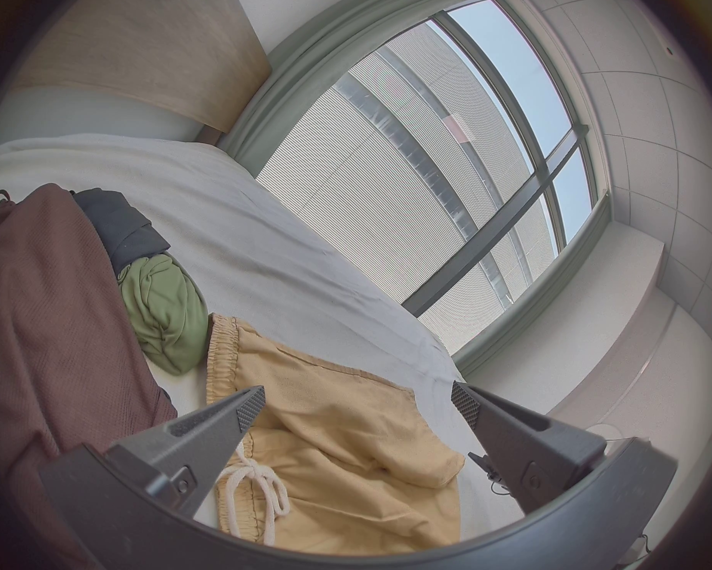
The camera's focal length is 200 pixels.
1. Pixel column 300, row 293 or pixel column 241, row 284, farther from camera?
1: pixel column 300, row 293 2: pixel column 241, row 284
1
2. Pixel column 320, row 215 or pixel column 369, row 466, which one's closer?
1: pixel column 320, row 215 2: pixel column 369, row 466
2
3. Which one is less deep in the scene, pixel column 468, row 310 or pixel column 444, row 394?
1: pixel column 468, row 310 2: pixel column 444, row 394
2
